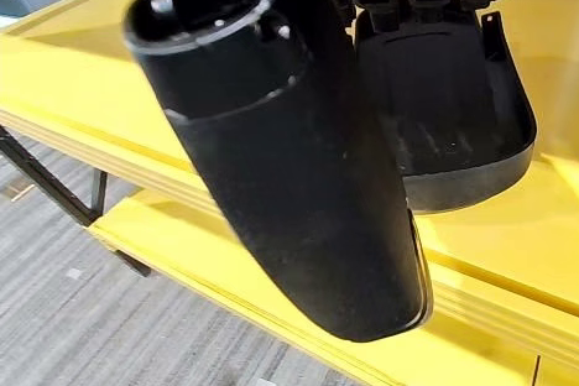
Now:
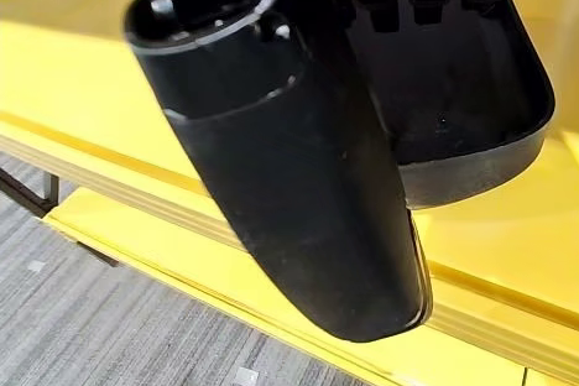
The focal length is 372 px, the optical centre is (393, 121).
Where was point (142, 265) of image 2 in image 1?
[176, 272]
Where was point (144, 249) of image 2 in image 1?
[178, 258]
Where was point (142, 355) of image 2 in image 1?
[169, 362]
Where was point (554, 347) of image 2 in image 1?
[532, 318]
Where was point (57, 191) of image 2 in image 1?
[103, 201]
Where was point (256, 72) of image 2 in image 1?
on the gripper
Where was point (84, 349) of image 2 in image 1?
[115, 354]
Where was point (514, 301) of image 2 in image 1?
[503, 285]
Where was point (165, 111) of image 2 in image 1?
on the gripper
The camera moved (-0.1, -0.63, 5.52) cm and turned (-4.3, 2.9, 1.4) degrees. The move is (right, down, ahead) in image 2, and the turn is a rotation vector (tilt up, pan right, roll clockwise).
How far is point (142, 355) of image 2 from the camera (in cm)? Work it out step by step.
In image 1: (169, 362)
Lens distortion: small
With the camera's turn undone = (169, 362) rotated by (4.3, -2.9, -1.4) degrees = (159, 336)
Parallax in y = 336 - 355 = -19 px
Pixels from centre = 336 - 121 = 215 px
Depth = (focal length * move down - pixels from centre * move ahead) / parallax = (372 * (-0.63) - 215 * 5.52) / (-19) = (-234.36 - 1186.8) / (-19) = -1421.16 / (-19) = 74.8 cm
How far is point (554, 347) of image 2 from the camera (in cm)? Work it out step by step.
In image 1: (532, 318)
Lens distortion: small
With the camera's turn undone = (532, 318) rotated by (4.3, -2.9, -1.4) degrees = (511, 278)
Parallax in y = 278 - 347 = -69 px
Pixels from centre = 278 - 121 = 157 px
Depth = (focal length * move down - pixels from centre * move ahead) / parallax = (372 * (-0.63) - 157 * 5.52) / (-69) = (-234.36 - 866.64) / (-69) = -1101 / (-69) = 16.0 cm
